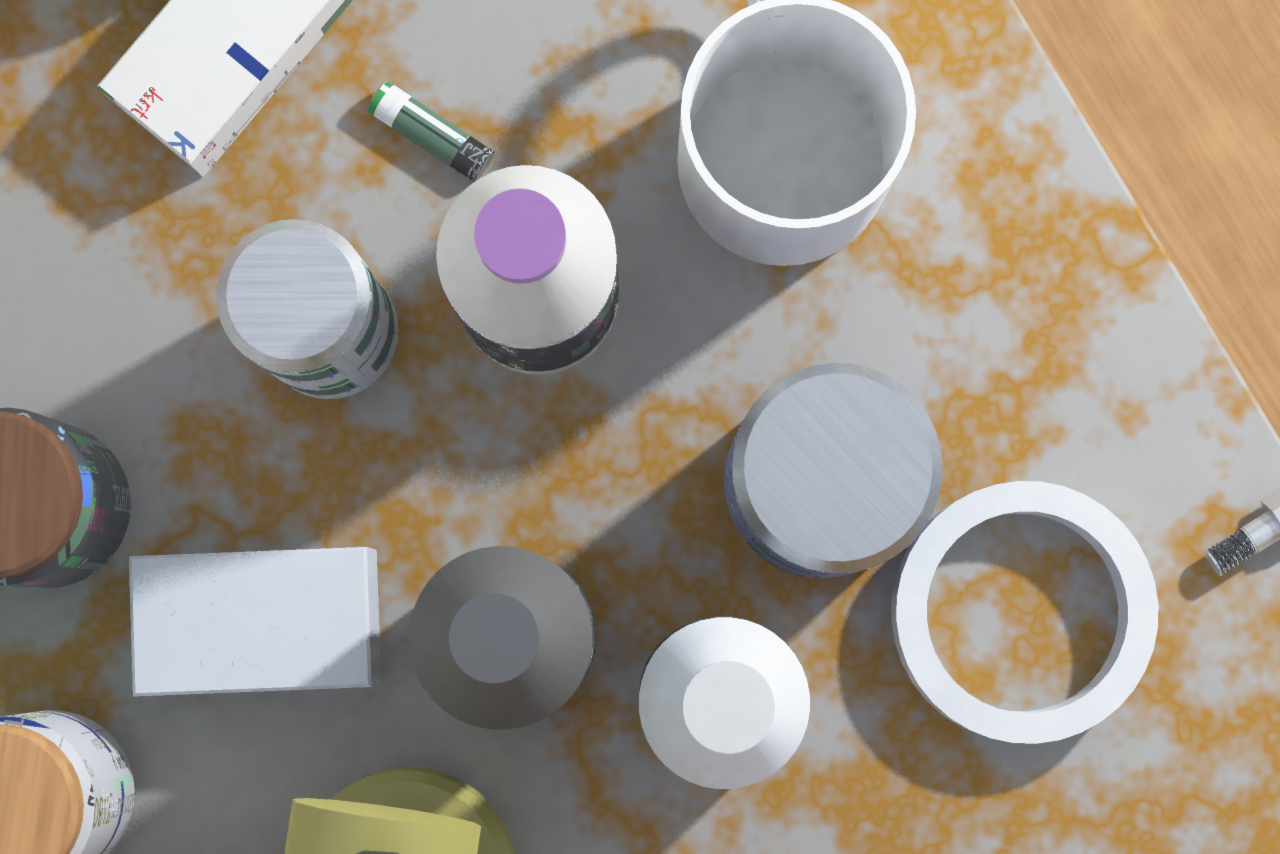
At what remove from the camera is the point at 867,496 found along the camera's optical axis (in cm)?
108.6

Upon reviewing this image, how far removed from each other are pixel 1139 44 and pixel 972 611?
32.89 inches

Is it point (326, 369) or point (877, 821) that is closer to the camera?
point (326, 369)

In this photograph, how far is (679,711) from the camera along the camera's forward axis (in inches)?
40.77

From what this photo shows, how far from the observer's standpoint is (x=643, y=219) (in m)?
1.203

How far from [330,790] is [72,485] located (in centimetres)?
17.4

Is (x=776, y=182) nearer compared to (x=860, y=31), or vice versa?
(x=860, y=31)

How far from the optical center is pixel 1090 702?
45.94 inches

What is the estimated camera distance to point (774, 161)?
120.0 cm

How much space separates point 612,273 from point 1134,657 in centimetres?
25.9

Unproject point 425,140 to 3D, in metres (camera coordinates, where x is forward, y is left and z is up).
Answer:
(1.192, 0.082, 0.110)

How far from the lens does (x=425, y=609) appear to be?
1.076 m

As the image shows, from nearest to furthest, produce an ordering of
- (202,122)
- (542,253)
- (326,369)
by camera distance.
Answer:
(542,253)
(326,369)
(202,122)

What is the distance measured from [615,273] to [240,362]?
186mm

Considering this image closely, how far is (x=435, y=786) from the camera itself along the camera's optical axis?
115.4 centimetres

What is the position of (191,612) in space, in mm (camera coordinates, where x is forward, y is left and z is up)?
(1148, 166, -69)

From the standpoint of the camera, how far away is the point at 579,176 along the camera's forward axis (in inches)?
47.40
